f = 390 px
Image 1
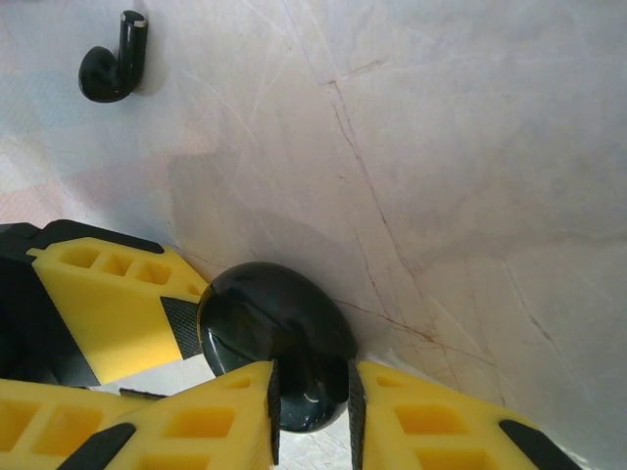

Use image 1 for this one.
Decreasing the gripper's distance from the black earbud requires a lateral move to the left.
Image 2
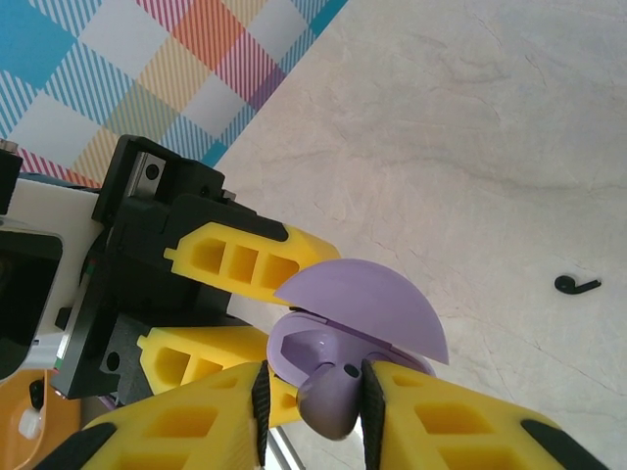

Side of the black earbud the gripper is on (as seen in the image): left
